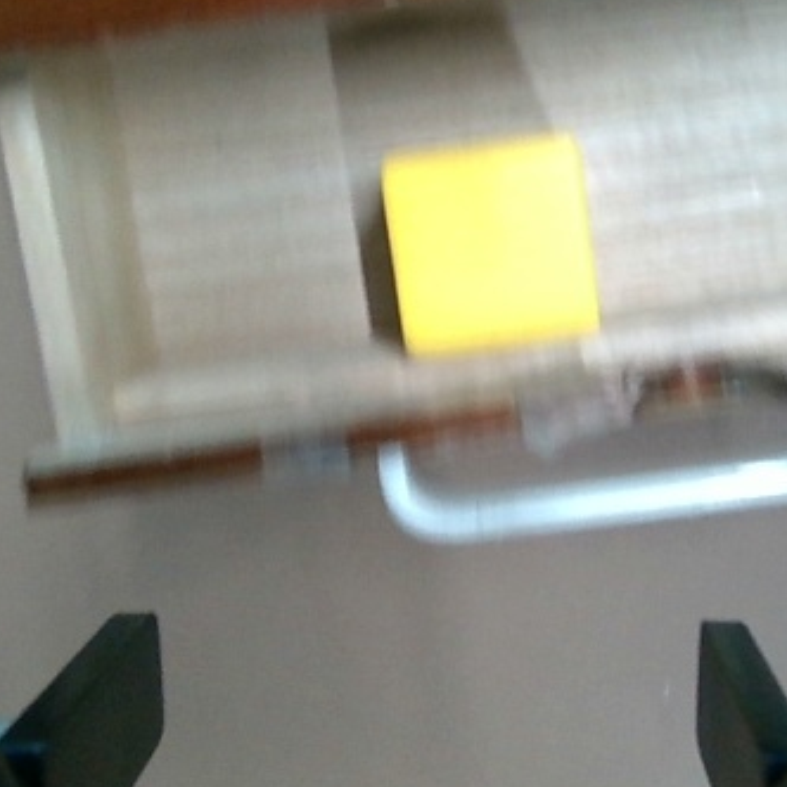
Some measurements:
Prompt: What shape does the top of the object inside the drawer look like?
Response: It looks roughly square with slightly rounded corners.

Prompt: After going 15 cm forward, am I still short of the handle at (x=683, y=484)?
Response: No.

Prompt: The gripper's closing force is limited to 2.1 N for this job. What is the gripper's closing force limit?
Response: 2.1 N

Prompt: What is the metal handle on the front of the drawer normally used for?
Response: It is used for pulling the drawer open and pushing it shut.

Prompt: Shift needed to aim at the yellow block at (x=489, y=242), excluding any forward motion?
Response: 0.9 cm to the right / 6.8 cm up.

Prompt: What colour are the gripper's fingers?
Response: The gripper's fingers are black.

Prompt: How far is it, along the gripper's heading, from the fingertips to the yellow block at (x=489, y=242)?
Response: 7.1 cm.

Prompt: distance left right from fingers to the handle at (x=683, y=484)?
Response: 6.3 cm to the right.

